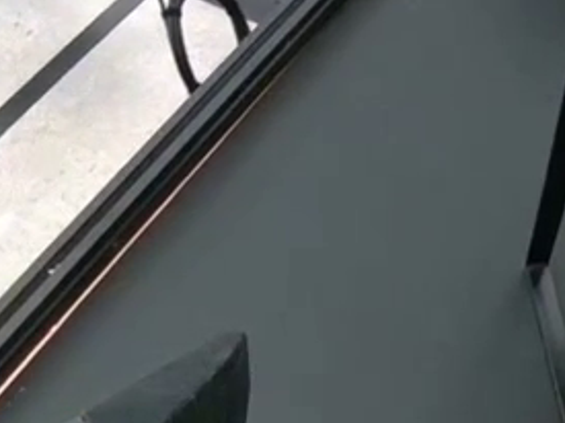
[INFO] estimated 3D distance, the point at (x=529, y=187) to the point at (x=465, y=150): 4 centimeters
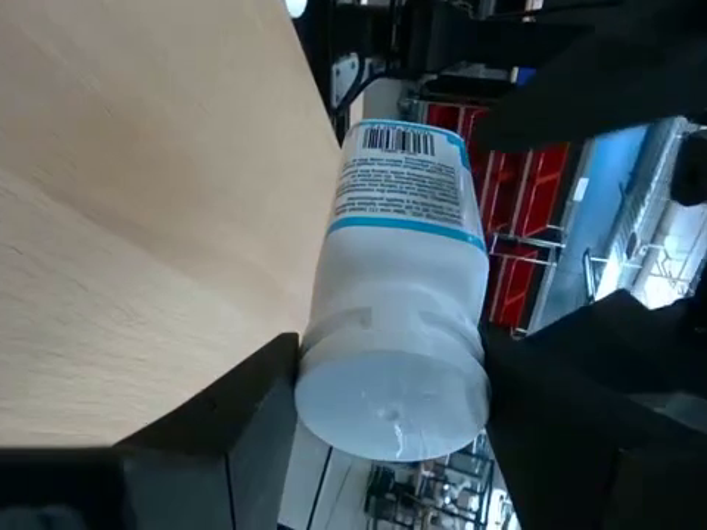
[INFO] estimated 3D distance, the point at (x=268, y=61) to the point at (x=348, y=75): 42 centimeters
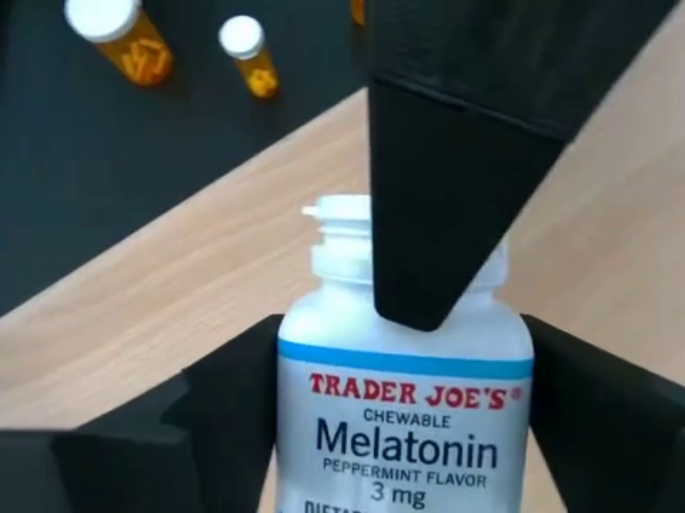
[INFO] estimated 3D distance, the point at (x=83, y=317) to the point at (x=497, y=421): 16 centimeters
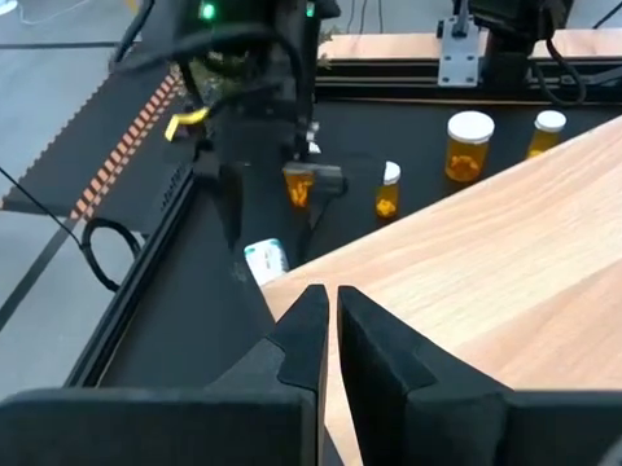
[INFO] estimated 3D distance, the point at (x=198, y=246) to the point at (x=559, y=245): 36 centimeters
